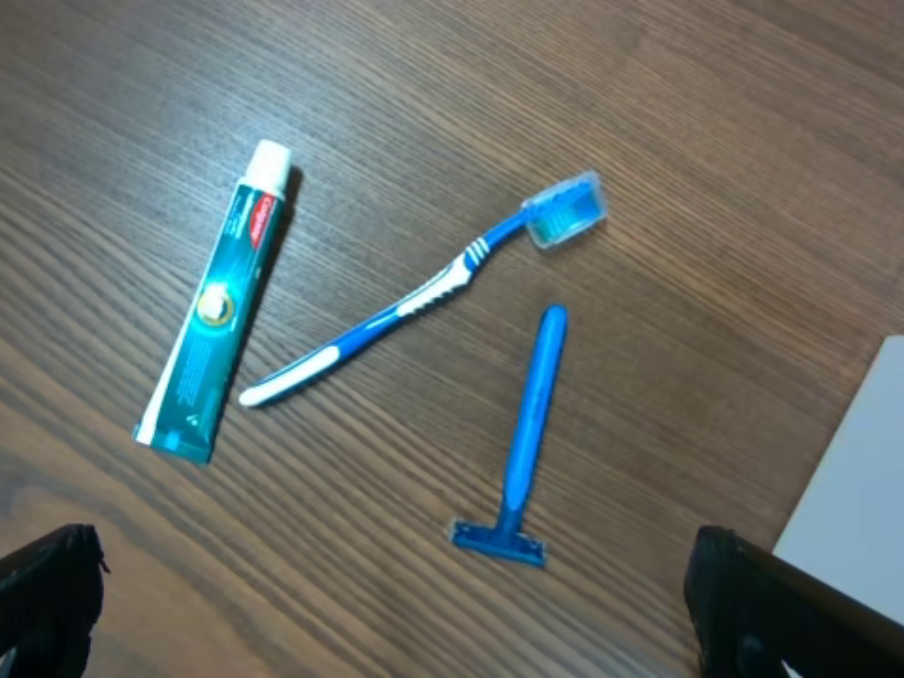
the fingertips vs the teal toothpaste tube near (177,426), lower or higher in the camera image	lower
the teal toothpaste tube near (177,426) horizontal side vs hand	left
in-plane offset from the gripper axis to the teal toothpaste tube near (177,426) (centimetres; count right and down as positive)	[-9.7, 8.1]
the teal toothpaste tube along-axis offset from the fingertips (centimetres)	15.5
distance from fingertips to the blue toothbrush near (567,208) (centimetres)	21.5
